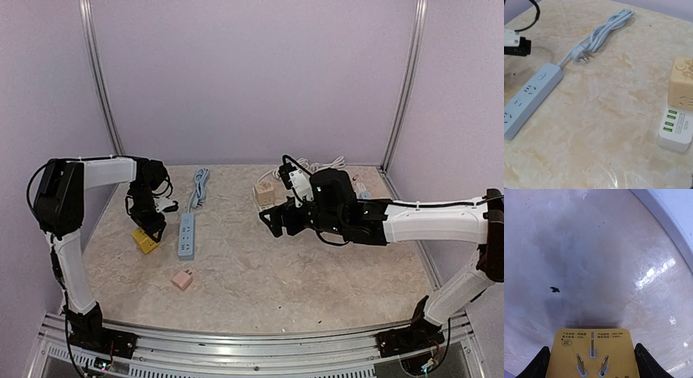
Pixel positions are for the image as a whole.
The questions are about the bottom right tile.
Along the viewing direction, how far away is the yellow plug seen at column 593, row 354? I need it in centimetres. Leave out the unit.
8.4
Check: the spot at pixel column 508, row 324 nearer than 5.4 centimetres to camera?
no
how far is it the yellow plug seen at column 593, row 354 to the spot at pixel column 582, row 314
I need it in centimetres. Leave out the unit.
3.5
